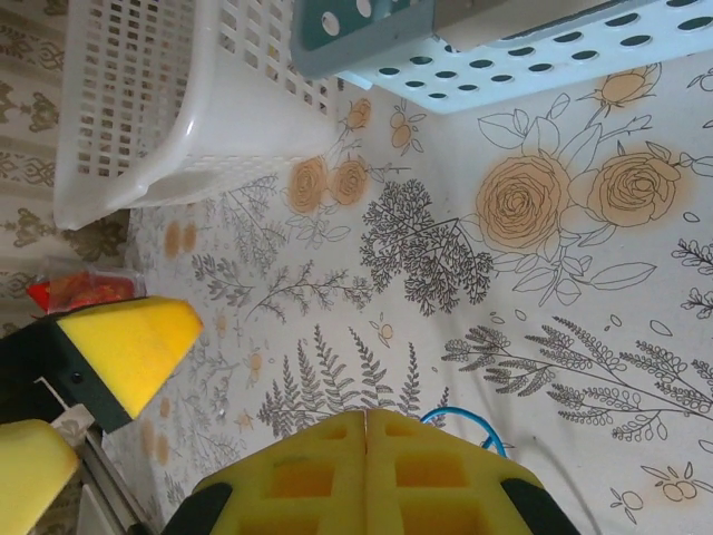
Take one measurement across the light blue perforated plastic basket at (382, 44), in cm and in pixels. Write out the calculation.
Real size ≈ 13.0 cm
Opposite edges: (292, 56), (680, 56)
Apparent size = 680 - 292 = 388 px
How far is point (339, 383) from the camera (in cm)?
24.6
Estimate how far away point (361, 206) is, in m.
0.245
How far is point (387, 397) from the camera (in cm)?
22.0
